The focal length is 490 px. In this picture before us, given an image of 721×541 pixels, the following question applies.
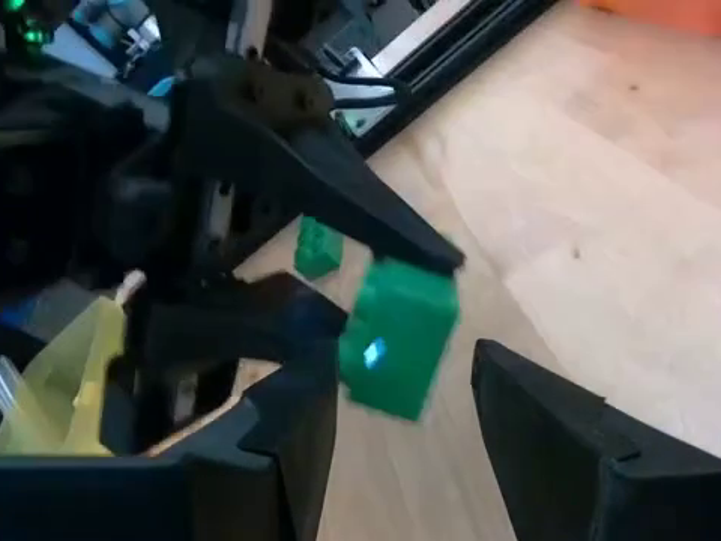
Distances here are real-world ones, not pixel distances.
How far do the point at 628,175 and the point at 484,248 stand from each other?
8.4 cm

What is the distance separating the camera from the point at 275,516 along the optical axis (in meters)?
0.06

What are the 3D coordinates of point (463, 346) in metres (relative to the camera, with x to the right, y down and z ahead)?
(0.054, 0.040, 0.254)

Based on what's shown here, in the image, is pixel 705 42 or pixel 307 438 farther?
pixel 705 42

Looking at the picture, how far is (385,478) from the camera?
0.780 ft

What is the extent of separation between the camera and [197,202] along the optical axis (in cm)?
15.0

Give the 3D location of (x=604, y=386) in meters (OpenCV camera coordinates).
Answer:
(0.099, 0.047, 0.196)

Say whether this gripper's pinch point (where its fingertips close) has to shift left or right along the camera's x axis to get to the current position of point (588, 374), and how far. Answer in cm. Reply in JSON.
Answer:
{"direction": "right", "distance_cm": 8.4}

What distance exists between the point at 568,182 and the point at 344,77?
241mm

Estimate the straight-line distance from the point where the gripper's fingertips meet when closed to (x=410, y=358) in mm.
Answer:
3

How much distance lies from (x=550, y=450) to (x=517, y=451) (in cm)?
1.2

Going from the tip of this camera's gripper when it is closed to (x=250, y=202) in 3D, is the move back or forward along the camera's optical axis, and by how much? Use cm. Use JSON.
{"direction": "forward", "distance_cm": 5.4}

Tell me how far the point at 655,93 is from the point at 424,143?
0.559 ft

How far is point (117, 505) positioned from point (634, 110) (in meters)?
0.31

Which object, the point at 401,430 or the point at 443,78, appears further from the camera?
the point at 443,78

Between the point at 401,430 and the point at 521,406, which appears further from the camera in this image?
the point at 401,430

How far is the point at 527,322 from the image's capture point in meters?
0.24

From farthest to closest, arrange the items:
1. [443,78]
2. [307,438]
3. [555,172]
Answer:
[443,78]
[555,172]
[307,438]

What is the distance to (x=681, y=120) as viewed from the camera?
0.25m

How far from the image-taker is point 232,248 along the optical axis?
0.547 ft

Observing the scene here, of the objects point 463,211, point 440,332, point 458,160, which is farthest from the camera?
point 458,160

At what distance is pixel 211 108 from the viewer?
0.12 m

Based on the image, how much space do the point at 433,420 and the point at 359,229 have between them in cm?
14.5

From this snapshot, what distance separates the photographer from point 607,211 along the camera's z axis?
0.802ft

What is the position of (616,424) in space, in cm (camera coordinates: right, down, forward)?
(3.6, 2.1, 6.7)

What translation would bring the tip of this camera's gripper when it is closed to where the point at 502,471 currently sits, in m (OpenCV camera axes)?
(0.015, 0.018, -0.020)

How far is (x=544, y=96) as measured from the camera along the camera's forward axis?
0.33m
